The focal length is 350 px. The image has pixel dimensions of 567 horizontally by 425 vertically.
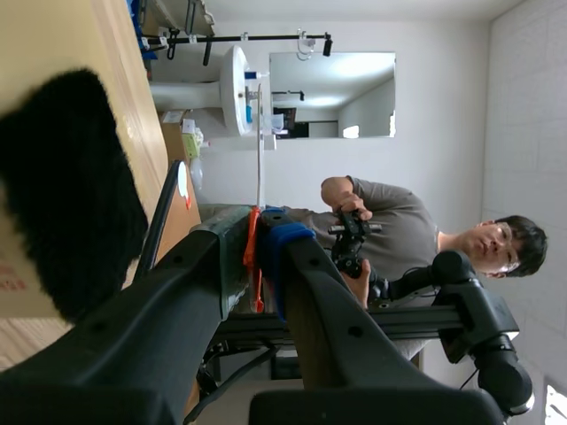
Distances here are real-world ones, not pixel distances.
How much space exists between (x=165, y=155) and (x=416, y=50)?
2.225m

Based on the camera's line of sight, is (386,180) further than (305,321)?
Yes

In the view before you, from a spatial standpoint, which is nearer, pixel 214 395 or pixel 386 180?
pixel 214 395

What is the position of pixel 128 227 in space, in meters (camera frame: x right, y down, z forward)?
(-0.080, 0.008, 0.173)

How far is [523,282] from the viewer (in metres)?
2.044

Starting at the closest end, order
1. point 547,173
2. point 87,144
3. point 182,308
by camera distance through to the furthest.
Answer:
point 182,308 < point 87,144 < point 547,173

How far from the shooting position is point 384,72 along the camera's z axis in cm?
241.7

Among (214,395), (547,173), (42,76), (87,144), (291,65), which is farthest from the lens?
(291,65)

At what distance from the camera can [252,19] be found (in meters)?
2.220

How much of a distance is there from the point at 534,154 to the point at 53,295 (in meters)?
2.358

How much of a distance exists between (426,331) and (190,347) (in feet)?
2.775

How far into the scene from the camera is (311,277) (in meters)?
0.077

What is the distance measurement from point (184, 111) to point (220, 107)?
0.228 metres

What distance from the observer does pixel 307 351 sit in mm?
77

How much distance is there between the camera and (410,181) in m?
2.452

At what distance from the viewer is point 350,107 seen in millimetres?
2507

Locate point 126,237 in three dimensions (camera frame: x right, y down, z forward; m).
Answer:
(-0.080, 0.014, 0.170)

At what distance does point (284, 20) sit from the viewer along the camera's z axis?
2.255 m

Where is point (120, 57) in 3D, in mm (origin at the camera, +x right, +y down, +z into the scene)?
(-211, -191, 429)

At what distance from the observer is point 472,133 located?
2378 mm

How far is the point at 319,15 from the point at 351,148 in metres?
0.875

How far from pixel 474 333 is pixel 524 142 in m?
1.711

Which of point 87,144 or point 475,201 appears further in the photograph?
point 475,201
